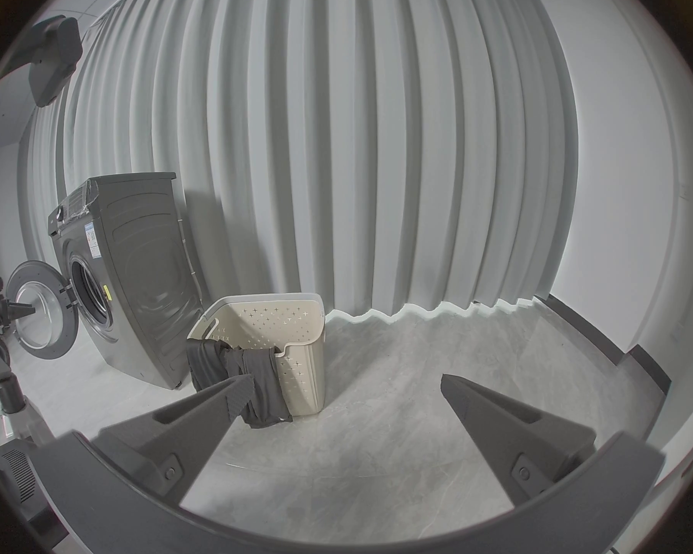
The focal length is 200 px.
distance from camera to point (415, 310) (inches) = 45.5
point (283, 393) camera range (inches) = 20.4
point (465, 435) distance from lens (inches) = 18.9
